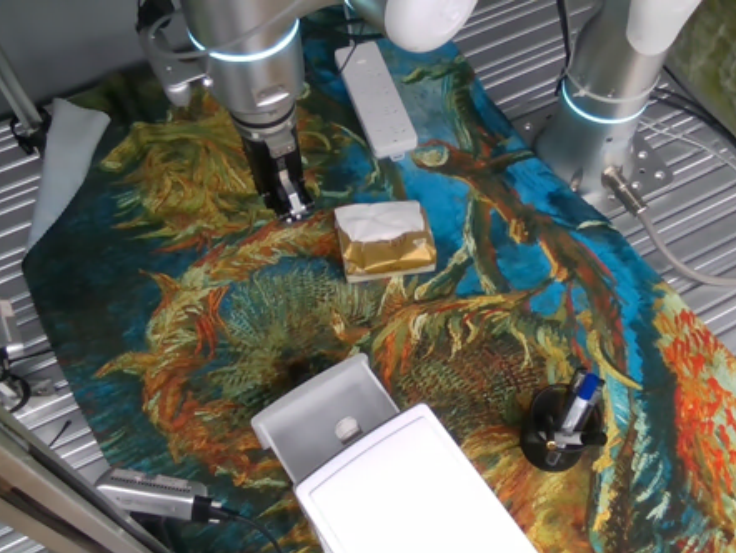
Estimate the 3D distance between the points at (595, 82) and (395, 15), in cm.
48.9
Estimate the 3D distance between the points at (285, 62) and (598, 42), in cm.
46.3
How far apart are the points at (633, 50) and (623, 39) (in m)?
0.02
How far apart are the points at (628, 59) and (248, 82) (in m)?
0.52
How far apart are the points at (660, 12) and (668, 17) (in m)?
0.02
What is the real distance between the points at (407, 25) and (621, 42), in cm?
43.9
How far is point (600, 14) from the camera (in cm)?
96.2
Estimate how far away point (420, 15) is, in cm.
61.6
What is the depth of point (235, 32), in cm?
65.1
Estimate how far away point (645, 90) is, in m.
1.04
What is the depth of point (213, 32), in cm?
65.3
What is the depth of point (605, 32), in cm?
96.4
